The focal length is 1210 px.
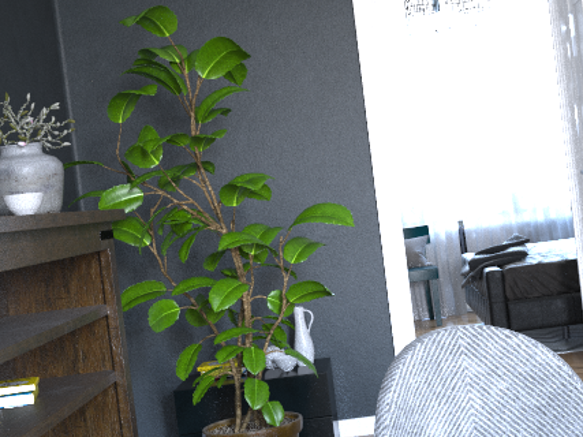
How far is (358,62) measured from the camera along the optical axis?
567 centimetres

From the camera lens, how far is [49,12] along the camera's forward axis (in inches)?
223

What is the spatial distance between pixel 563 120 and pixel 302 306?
1.91 m

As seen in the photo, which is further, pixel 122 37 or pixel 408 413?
pixel 122 37

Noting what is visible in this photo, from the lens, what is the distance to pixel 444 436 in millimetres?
2540

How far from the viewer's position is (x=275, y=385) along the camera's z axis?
5189 millimetres

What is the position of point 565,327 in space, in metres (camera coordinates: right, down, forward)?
(1.77, 0.70, 7.70)

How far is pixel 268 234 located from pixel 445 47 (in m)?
5.88

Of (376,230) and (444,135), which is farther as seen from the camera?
(444,135)

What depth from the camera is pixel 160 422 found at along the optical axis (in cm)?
576

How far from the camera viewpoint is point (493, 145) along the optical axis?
10.1m

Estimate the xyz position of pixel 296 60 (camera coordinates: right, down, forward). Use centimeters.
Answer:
(3, -73, 568)

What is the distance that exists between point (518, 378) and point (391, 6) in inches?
311

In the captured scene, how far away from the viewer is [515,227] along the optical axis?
33.3ft

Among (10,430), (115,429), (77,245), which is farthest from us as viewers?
(115,429)

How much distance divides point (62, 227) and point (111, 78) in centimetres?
216

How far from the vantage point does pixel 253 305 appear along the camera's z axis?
572 cm

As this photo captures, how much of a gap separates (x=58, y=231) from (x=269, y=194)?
53.4 inches

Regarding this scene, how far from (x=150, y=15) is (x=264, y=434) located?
1596 millimetres

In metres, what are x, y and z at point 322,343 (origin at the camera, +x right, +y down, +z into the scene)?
(0.15, 0.59, 5.71)

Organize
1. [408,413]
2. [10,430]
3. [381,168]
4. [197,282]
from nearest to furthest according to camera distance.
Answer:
[408,413]
[10,430]
[197,282]
[381,168]

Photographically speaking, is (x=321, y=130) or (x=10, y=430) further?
(x=321, y=130)

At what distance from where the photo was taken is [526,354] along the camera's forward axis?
2.57 metres
